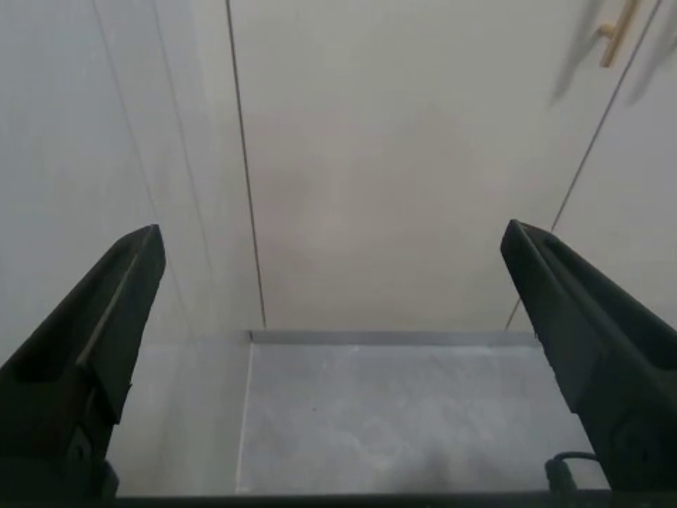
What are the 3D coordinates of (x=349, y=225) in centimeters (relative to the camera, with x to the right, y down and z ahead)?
(1.3, -3.8, 61.4)

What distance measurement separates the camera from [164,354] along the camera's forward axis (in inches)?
13.66

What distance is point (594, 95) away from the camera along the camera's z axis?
50.8cm

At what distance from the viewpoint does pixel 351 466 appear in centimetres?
72.4

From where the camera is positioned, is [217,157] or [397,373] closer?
[217,157]

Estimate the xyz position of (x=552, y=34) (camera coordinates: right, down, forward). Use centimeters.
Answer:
(20.4, -21.1, 45.8)

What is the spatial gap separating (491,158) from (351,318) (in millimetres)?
328

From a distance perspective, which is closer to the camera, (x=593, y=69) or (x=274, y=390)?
(x=593, y=69)

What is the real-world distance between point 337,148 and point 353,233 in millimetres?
132

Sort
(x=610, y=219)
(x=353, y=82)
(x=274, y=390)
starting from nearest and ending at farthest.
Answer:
(x=353, y=82) < (x=610, y=219) < (x=274, y=390)

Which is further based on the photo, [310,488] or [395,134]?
[310,488]

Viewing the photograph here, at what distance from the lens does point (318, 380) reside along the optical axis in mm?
823

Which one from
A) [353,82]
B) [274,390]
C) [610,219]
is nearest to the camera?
[353,82]

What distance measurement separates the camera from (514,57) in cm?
47.3

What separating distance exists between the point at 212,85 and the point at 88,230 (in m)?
0.300

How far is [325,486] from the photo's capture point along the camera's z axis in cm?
70.1

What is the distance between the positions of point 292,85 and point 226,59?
0.071 m

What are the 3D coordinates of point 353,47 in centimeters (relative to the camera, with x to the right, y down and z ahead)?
(1.4, -20.2, 45.2)

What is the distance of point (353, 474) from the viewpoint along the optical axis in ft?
2.348

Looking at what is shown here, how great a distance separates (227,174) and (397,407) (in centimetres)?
49.8

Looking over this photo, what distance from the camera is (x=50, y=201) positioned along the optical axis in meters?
0.186

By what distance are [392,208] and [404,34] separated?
0.702 feet

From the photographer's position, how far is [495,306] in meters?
0.749
